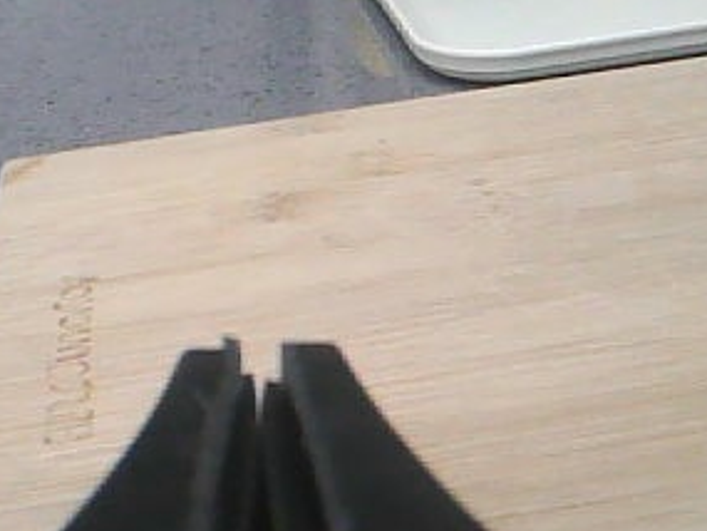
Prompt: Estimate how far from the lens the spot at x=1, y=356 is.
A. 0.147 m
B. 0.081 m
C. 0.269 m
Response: C

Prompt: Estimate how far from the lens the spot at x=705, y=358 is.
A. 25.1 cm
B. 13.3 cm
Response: A

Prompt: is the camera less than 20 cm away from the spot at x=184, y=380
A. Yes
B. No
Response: A

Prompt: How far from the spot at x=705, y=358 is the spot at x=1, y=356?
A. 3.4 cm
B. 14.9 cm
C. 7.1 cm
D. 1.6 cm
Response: B

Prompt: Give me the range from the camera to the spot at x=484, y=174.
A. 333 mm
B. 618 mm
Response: A

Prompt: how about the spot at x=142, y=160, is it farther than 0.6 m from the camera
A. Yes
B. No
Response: B

